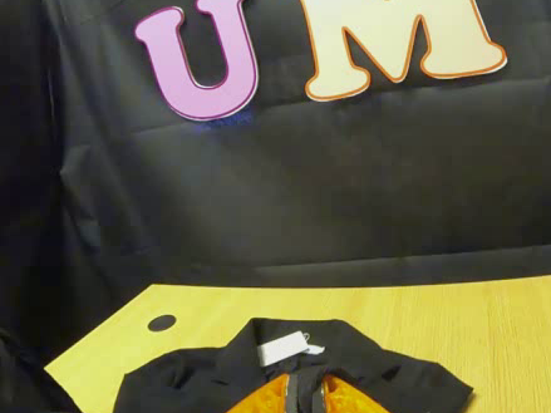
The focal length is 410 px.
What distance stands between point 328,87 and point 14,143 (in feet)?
2.607

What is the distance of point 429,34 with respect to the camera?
629mm

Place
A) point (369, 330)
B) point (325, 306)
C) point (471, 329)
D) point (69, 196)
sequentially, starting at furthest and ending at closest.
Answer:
1. point (69, 196)
2. point (325, 306)
3. point (369, 330)
4. point (471, 329)

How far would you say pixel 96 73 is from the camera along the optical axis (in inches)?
36.82

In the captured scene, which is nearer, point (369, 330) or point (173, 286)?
point (369, 330)

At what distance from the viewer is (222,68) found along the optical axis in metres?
0.807

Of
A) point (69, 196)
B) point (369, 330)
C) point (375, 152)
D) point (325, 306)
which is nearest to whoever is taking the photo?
point (369, 330)

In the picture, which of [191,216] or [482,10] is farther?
[191,216]

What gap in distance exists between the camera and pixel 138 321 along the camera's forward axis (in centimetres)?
68.0

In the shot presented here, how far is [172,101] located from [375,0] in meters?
0.491

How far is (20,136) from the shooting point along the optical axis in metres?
0.925

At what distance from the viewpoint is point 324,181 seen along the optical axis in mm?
808

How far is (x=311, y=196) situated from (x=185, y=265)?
0.410 metres

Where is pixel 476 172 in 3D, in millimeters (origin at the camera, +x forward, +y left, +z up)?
(684, -361, 76)

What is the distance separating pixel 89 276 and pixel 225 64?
774 mm

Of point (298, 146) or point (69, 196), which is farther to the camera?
point (69, 196)

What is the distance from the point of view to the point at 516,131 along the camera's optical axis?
2.060 ft

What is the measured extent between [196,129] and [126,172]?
0.256 m

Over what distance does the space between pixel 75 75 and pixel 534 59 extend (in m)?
1.044

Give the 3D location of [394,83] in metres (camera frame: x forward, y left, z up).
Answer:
(0.687, -0.209, 0.252)

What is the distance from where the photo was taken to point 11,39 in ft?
2.785

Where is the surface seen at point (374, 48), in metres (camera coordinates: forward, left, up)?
(0.677, -0.173, 0.324)

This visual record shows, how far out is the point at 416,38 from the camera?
0.642 meters
